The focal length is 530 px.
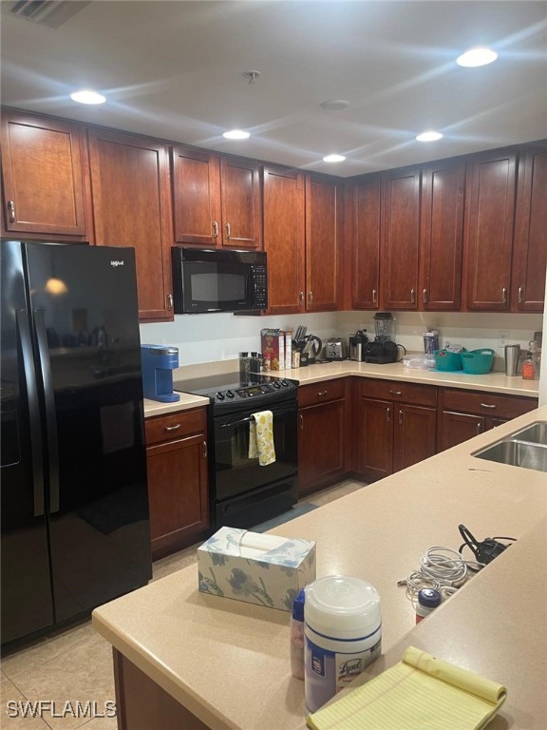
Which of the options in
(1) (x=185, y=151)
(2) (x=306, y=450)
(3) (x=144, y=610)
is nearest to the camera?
(3) (x=144, y=610)

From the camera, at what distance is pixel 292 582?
1.06 meters

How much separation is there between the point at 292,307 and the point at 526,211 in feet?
5.57

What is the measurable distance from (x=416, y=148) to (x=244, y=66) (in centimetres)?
167

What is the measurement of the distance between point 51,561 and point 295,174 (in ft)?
9.85

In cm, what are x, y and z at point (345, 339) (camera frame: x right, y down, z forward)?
(65, -23, 478)

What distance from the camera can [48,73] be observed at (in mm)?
2152

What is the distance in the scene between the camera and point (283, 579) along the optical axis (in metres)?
1.07

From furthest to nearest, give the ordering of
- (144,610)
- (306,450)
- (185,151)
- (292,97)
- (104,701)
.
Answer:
(306,450) > (185,151) > (292,97) > (104,701) > (144,610)

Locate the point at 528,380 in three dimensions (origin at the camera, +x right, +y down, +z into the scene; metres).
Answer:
(1.68, 0.10, 3.50)

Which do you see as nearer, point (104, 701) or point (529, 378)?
point (104, 701)

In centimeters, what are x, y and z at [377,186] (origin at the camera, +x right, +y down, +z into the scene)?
(81, -139, 413)

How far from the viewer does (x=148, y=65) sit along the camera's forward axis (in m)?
2.11

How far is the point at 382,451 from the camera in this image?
4.01 m

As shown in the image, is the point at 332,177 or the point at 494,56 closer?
the point at 494,56

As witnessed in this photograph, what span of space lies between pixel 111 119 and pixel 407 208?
2218 millimetres

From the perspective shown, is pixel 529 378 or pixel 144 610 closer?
pixel 144 610

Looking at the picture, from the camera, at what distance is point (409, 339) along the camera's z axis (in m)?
4.44

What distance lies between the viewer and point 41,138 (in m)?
2.61

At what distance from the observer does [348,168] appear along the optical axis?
398 cm

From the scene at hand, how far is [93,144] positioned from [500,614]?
2827 mm

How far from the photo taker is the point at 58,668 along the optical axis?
2.22m

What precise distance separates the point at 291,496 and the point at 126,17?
288 centimetres
